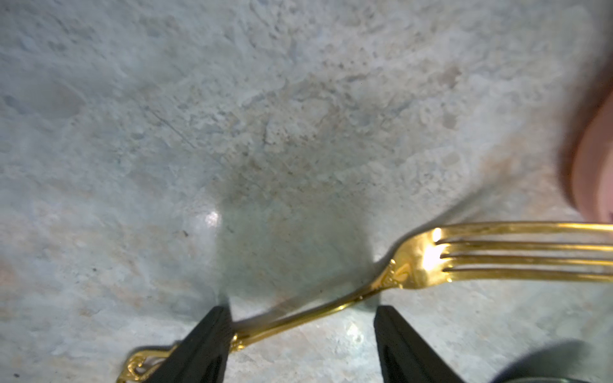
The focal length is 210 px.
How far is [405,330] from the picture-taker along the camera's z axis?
3.00 inches

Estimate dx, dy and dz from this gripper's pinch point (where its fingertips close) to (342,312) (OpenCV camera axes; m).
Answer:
(0.018, 0.001, 0.003)

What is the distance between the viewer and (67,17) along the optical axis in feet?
0.202

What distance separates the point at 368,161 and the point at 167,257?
86 millimetres

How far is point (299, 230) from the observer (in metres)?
0.085

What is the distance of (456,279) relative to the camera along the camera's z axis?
9.4cm

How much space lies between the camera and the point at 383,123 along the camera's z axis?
0.074m

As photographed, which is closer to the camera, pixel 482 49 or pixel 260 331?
pixel 482 49

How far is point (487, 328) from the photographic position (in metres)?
0.104

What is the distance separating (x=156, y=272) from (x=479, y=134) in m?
0.133

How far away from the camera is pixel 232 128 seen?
0.072 meters

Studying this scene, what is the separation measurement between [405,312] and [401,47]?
0.102 metres

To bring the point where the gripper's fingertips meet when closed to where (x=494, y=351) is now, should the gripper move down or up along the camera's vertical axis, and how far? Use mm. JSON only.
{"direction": "down", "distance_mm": 25}

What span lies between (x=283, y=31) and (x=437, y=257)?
98mm

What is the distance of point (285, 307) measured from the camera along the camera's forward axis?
0.315 feet

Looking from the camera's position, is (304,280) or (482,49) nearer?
(482,49)

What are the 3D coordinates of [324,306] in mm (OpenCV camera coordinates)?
(10, 48, 97)

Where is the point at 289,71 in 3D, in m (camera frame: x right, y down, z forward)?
(-0.004, -0.036, 0.068)

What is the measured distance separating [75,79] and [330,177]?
8.6 cm

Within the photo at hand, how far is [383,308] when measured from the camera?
0.090 m

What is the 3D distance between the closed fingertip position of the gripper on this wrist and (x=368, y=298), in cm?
3.0

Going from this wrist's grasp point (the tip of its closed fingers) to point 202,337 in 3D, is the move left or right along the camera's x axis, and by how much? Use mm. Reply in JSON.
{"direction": "left", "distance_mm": 35}

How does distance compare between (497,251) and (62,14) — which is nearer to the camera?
(62,14)

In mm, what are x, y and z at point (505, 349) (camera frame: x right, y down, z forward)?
(103, 74, 109)
